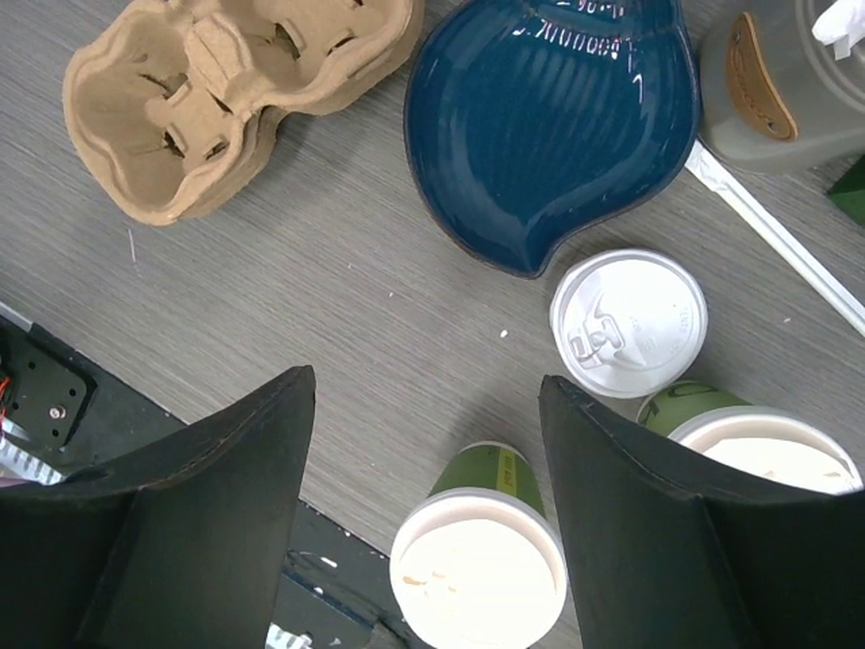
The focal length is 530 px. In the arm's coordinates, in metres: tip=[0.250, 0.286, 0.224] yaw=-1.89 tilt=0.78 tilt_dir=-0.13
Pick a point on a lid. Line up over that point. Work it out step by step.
Lid: at (629, 321)
Where the gripper would land: (487, 316)
Gap right in the picture ≈ 0.086 m
Gap up in the picture ≈ 0.002 m
Picture right, in the arm's axes = (cos(yaw), sin(yaw)) = (cos(-1.89), sin(-1.89)) = (-0.314, -0.949)
Picture up, in the arm's axes = (-sin(yaw), cos(yaw)) = (0.949, -0.314)
Move = gap right · picture right + gap up · picture up = 0.086 · (-0.314, -0.949) + 0.002 · (0.949, -0.314) = (-0.025, -0.082) m
Target = tip + move = (0.250, 0.286) + (-0.025, -0.082) = (0.225, 0.204) m
Length of the move = √((-0.025)² + (-0.082)²) = 0.086 m
Lined up already (within 0.02 m)? 0.086 ≥ 0.02, so no
